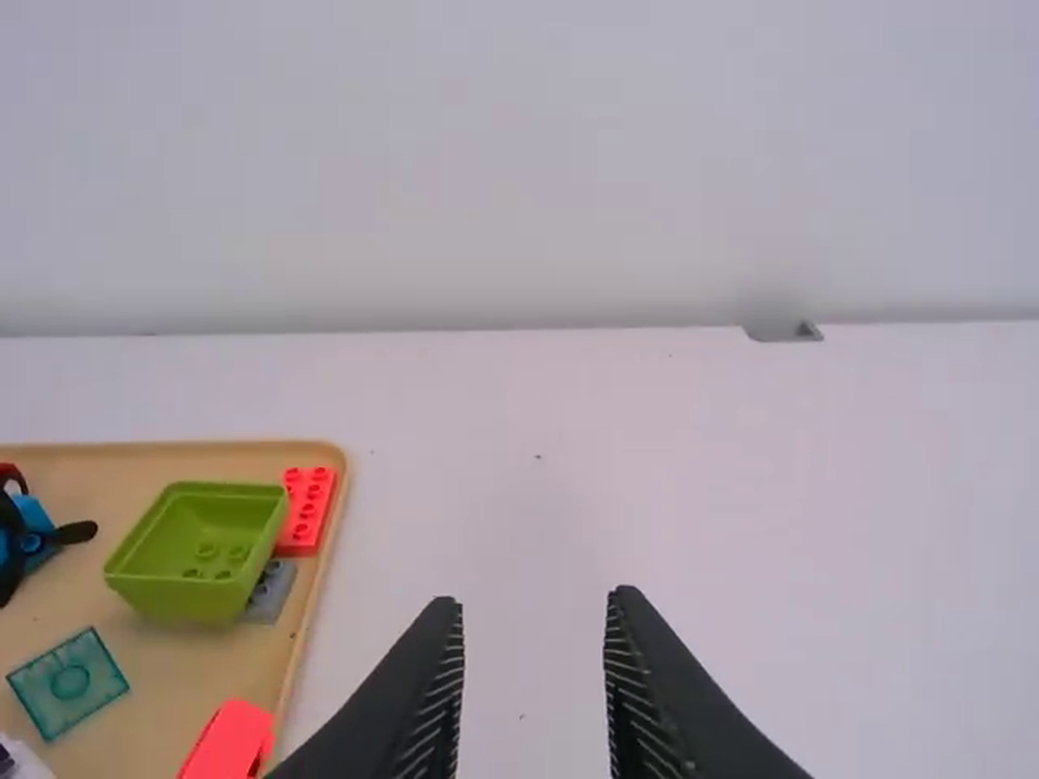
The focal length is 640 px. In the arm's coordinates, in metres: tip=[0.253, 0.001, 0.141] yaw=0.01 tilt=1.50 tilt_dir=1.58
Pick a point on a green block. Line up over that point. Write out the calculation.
Green block: at (189, 563)
Spot straight below the gripper: below the picture
Gap right in the picture ~ -0.161 m
Gap up in the picture ~ 0.150 m
Picture right, in the arm's axes = (cos(yaw), sin(yaw)) = (cos(0.01), sin(0.01)) = (1.000, 0.010)
Picture up, in the arm's axes = (-sin(yaw), cos(yaw)) = (-0.010, 1.000)
Move = gap right * picture right + gap up * picture up = -0.161 * (1.000, 0.010) + 0.150 * (-0.010, 1.000) = (-0.163, 0.148) m
Target = tip + move = (0.253, 0.001) + (-0.163, 0.148) = (0.090, 0.149) m
Distance to move = sqrt((-0.163)**2 + 0.148**2) = 0.220 m
Already lined up (within 0.02 m)? 0.220 >= 0.02, so no
